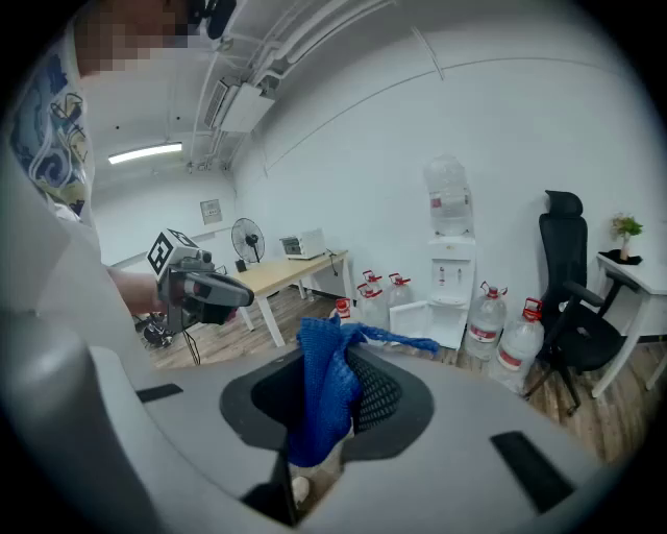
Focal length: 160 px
the spot at x=443, y=358 distance to camera: 1.0m
depth at the spot at x=406, y=333: 1.2m
the dispenser at x=450, y=271 camera range: 0.9m
the spot at x=264, y=340 z-depth: 1.6m
direct distance the spot at x=264, y=340–the dispenser at x=450, y=271: 1.9m
